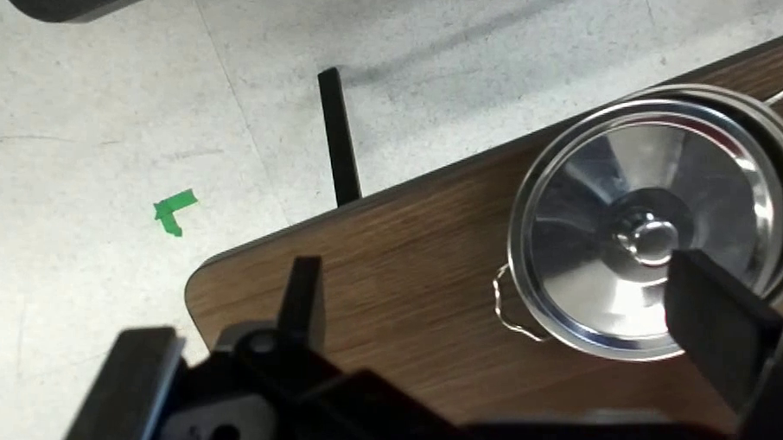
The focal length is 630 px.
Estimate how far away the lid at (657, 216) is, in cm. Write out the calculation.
Actual size ~ 9.5 cm
Edge pixels: (530, 308), (758, 144)
Size in the image = sqrt((758 - 530)**2 + (308 - 144)**2) = 281 px
Distance from the camera = focal length * actual size / size in the image = 630 * 9.5 / 281 = 21.3 cm
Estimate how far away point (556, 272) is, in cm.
22.7
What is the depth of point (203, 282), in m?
0.285
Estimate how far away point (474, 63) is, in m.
0.903
